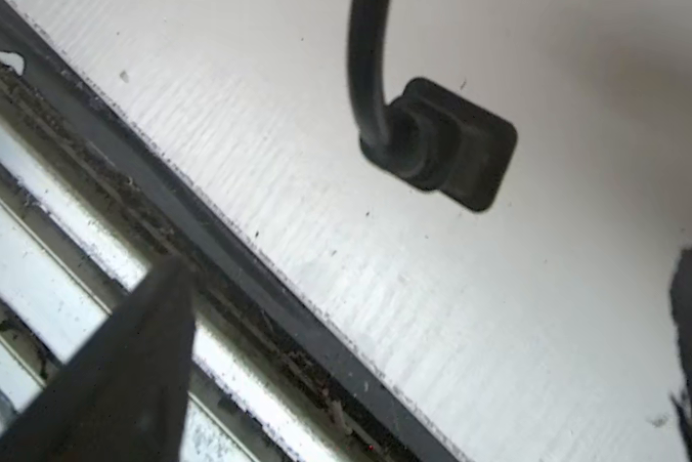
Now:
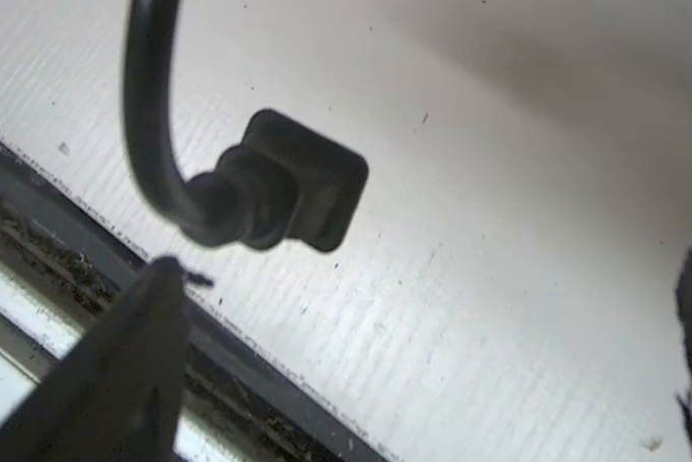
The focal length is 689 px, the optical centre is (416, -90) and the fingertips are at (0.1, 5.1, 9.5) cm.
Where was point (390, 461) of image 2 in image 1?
[404, 404]
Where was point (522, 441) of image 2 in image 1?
[531, 401]
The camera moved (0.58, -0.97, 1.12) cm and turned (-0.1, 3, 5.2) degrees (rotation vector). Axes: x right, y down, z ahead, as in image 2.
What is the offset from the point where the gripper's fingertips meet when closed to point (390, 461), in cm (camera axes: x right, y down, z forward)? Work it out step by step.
Same point in image 1: (404, 404)
Lens distortion: small
Without the rotation = (404, 404) rotated by (0.1, -3, -5.2) degrees = (413, 403)
Disparity in y = 403 - 461 = -58 px
Pixels from centre = 403 - (-90) = 493 px
Depth = (focal length × move down - pixels from centre × move ahead) / disparity = (689 × (-0.97) - 493 × 1.12) / (-58) = (-668.33 - 552.16) / (-58) = -1220.49 / (-58) = 21.0 cm
Right of the camera ≈ -0.8 cm
Down from the camera ≈ 15.7 cm
From the fingertips = (right, down, depth) - fingertips = (-0.8, 15.7, 21.0) - (0.1, 5.1, 9.5) = (-0.9, 10.6, 11.5) cm
Would closing now pinch that exact spot? no
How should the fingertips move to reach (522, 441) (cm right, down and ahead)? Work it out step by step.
Same point in image 1: (531, 401)
Lens distortion: small
Without the rotation = (531, 401) rotated by (0.1, -3, -5.2) degrees = (538, 384)
Disparity in y = 384 - 441 = -57 px
Pixels from centre = 384 - (-90) = 474 px
Depth = (focal length × move down - pixels from centre × move ahead) / disparity = (689 × (-0.97) - 474 × 1.12) / (-57) = (-668.33 - 530.88) / (-57) = -1199.21 / (-57) = 21.0 cm
Right of the camera ≈ 3.2 cm
Down from the camera ≈ 15.1 cm
From the fingertips = (right, down, depth) - fingertips = (3.2, 15.1, 21.0) - (0.1, 5.1, 9.5) = (3.1, 10.0, 11.5) cm
Would closing now pinch that exact spot? no
